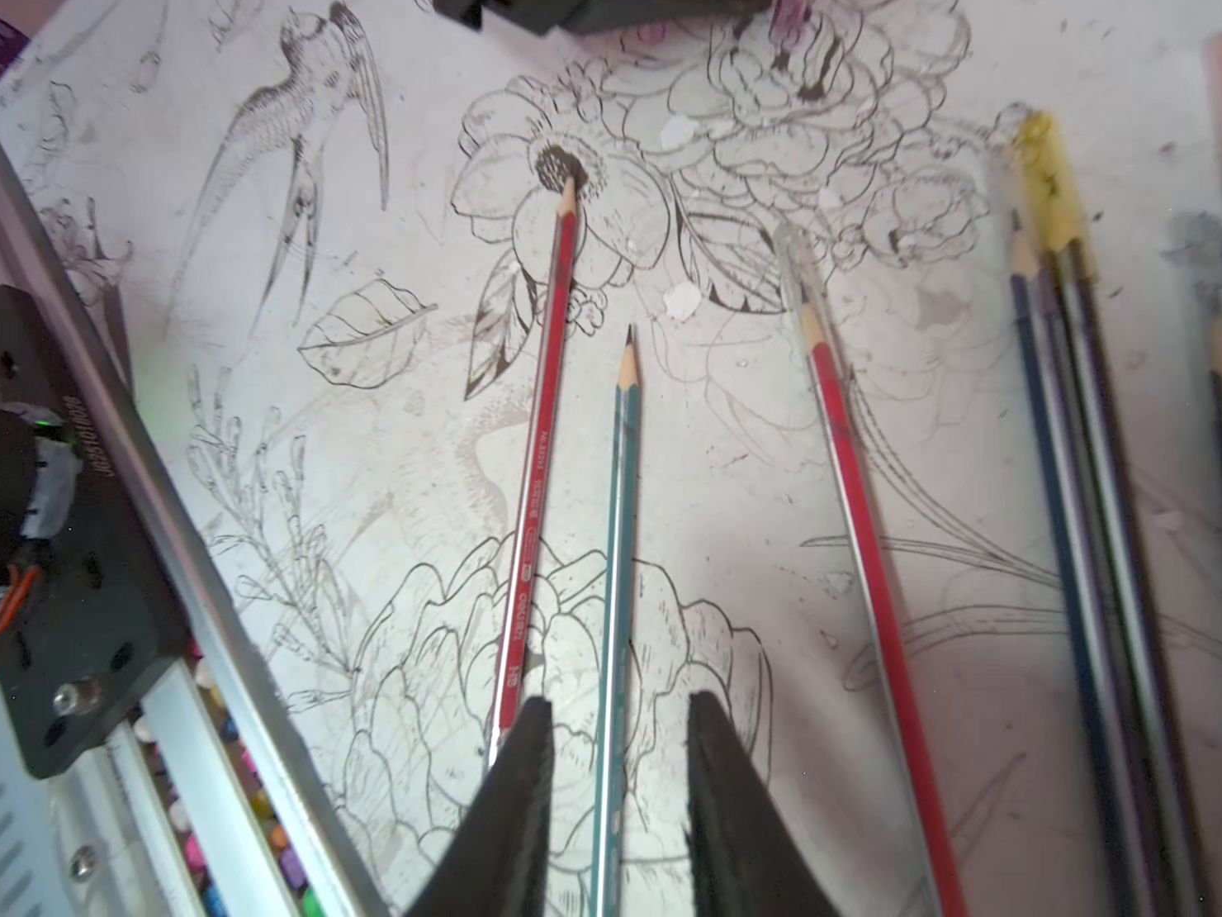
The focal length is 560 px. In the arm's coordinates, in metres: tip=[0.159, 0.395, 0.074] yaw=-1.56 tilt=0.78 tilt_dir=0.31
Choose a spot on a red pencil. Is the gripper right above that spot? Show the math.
Red pencil: at (544, 402)
Where the gripper would land: (682, 675)
Gap right in the image ≈ -0.041 m
Gap up in the image ≈ 0.073 m
Image right, in the arm's axes = (cos(yaw), sin(yaw)) = (cos(-1.56), sin(-1.56)) = (0.011, -1.000)
Image up, in the arm's axes = (-sin(yaw), cos(yaw)) = (1.000, 0.011)
Move = gap right × image right + gap up × image up = -0.041 × (0.011, -1.000) + 0.073 × (1.000, 0.011) = (0.073, 0.042) m
New position = tip + move = (0.159, 0.395) + (0.073, 0.042) = (0.232, 0.437) m
Length of the move = √(0.073² + 0.042²) = 0.084 m
Lined up (within 0.02 m)? 0.084 ≥ 0.02, so no
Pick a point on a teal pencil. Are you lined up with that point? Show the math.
Teal pencil: at (627, 398)
Where the gripper would land: (682, 675)
Gap right in the image ≈ -0.014 m
Gap up in the image ≈ 0.073 m
Image right, in the arm's axes = (cos(yaw), sin(yaw)) = (cos(-1.56), sin(-1.56)) = (0.011, -1.000)
Image up, in the arm's axes = (-sin(yaw), cos(yaw)) = (1.000, 0.011)
Move = gap right × image right + gap up × image up = -0.014 × (0.011, -1.000) + 0.073 × (1.000, 0.011) = (0.073, 0.015) m
New position = tip + move = (0.159, 0.395) + (0.073, 0.015) = (0.232, 0.410) m
Length of the move = √(0.073² + 0.015²) = 0.075 m
Lined up (within 0.02 m)? 0.075 ≥ 0.02, so no
